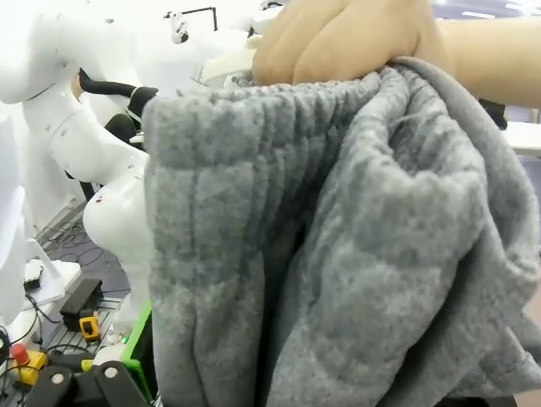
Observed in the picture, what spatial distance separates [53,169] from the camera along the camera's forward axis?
302.9 cm

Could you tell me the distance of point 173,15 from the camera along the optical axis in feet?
7.09

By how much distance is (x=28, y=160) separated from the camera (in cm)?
263.3

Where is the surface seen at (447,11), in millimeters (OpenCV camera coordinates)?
(3201, -3471, 5353)

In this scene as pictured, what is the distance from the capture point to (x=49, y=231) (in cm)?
282.9

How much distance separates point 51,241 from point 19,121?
43.03 inches

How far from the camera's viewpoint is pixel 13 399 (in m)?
0.55

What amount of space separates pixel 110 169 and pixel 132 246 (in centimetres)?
15.4

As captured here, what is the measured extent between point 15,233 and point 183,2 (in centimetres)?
347.5

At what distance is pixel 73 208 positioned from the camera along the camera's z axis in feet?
10.93

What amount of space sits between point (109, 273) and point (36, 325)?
5.866ft

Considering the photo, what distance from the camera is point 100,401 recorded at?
8.2 cm

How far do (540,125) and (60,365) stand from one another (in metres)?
2.73

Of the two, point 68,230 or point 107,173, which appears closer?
point 107,173

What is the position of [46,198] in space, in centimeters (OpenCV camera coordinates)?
(-208.4, -4.8, 292.2)

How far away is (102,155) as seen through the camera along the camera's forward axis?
608 mm

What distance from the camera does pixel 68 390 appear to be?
7.8 cm

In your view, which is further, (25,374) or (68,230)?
(68,230)

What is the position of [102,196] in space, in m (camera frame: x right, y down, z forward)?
(-0.275, -0.012, 0.549)

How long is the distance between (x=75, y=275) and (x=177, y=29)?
190.6 cm

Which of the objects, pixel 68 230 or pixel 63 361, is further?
pixel 68 230
